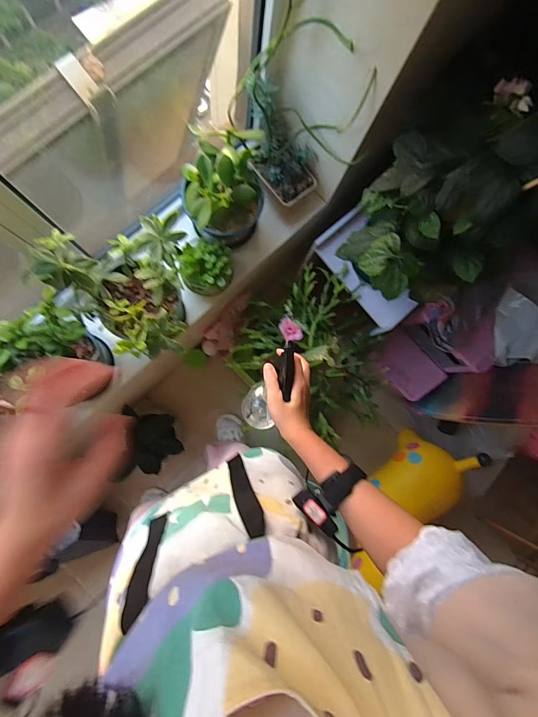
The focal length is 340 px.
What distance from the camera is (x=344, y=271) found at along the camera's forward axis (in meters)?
0.992

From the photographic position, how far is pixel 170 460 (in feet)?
4.221

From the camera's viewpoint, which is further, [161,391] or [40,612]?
[161,391]

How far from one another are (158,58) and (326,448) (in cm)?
83.6

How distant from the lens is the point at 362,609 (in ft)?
0.786

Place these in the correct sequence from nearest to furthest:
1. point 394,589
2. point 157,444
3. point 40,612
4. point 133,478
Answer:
1. point 40,612
2. point 394,589
3. point 157,444
4. point 133,478

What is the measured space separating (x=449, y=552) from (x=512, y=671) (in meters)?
0.137

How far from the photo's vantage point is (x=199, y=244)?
0.839m

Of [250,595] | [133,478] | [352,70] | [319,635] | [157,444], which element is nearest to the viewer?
[319,635]

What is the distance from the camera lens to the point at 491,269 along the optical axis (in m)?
1.000

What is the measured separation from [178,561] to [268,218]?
0.820m

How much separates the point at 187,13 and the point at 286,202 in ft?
1.376

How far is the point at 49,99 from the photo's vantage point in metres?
0.649

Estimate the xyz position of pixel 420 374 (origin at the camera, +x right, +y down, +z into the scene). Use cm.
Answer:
(52.6, 5.7, 119.0)

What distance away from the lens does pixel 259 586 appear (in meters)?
0.242

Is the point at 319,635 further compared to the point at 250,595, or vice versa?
the point at 250,595

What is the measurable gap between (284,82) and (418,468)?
3.785 ft

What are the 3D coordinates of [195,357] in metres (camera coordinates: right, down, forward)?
(-0.269, -0.005, 1.255)

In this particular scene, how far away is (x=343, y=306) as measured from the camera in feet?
3.471

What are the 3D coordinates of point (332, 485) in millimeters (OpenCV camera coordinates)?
(82, 164, 441)

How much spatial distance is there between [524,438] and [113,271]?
1.292 meters

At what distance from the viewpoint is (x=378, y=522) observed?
402 millimetres
